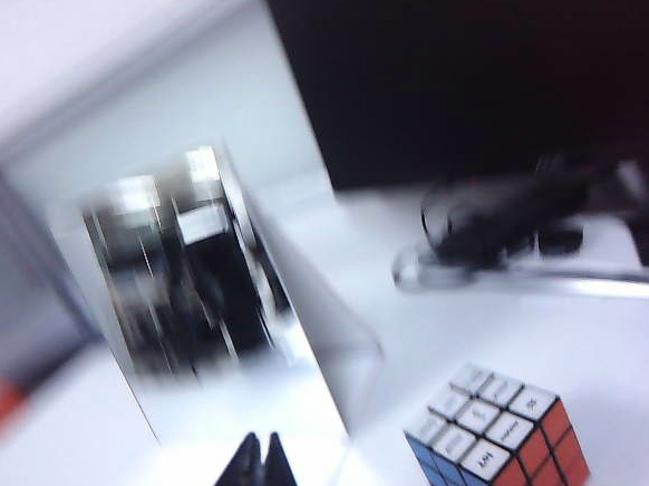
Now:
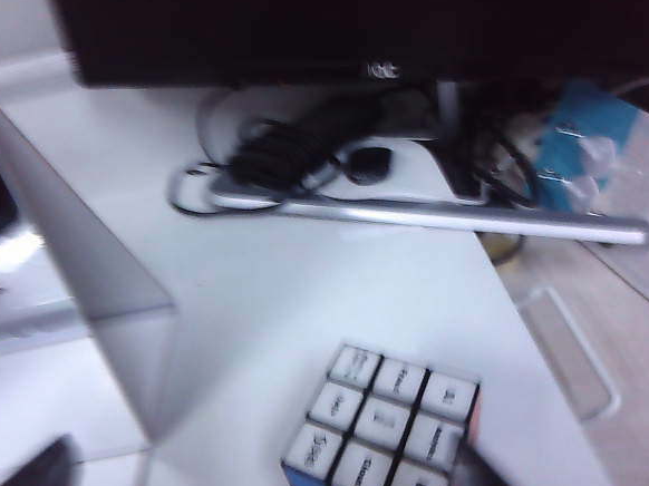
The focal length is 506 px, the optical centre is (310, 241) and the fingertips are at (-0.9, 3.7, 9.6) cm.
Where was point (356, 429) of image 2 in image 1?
[458, 419]
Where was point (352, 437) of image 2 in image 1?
[454, 423]
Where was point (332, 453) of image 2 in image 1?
[437, 430]
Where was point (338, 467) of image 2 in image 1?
[440, 440]
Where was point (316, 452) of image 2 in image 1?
[427, 429]
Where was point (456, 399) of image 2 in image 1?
[536, 405]
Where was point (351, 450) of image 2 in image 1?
[451, 431]
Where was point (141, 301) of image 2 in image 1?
[352, 341]
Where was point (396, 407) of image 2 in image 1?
[489, 407]
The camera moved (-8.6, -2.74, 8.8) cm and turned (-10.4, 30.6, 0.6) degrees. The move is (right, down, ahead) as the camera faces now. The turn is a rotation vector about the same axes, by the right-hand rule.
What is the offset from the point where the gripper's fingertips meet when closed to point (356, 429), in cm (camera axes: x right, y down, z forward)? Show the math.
Match in image 1: (458, 419)
Lens distortion: small
Without the rotation = (458, 419) rotated by (10.4, -30.6, -0.6) degrees = (181, 318)
Shift in x = 181 - 356 = -175 px
Pixels from centre = 181 - 310 = -129 px
Depth = (focal length × move right - pixels from centre × move ahead) / shift = (506 × (-8.6) - (-129) × 8.8) / (-175) = (-4351.6 - (-1135.2)) / (-175) = -3216.4 / (-175) = 18.4 cm
Right of the camera = (x - centre x) × depth / focal length = (356 - 310) × 18.4 / 506 = 1.7 cm
Down from the camera = (y - centre y) × depth / focal length = (429 - 241) × 18.4 / 506 = 6.8 cm
Offset = (right, down, depth) - fingertips = (1.7, 6.8, 18.4) - (-0.9, 3.7, 9.6) = (2.6, 3.1, 8.8) cm
Between the fingers? no
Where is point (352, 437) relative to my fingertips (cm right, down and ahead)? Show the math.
Match in image 1: (454, 423)
Lens distortion: small
Without the rotation = (454, 423) rotated by (10.4, -30.6, -0.6) degrees = (177, 322)
Shift in x = 177 - 352 = -175 px
Pixels from centre = 177 - 310 = -133 px
Depth = (focal length × move right - pixels from centre × move ahead) / shift = (506 × (-8.6) - (-133) × 8.8) / (-175) = (-4351.6 - (-1170.4)) / (-175) = -3181.2 / (-175) = 18.2 cm
Right of the camera = (x - centre x) × depth / focal length = (352 - 310) × 18.2 / 506 = 1.5 cm
Down from the camera = (y - centre y) × depth / focal length = (437 - 241) × 18.2 / 506 = 7.0 cm
Offset = (right, down, depth) - fingertips = (1.5, 7.0, 18.2) - (-0.9, 3.7, 9.6) = (2.4, 3.3, 8.6) cm
Between the fingers? no
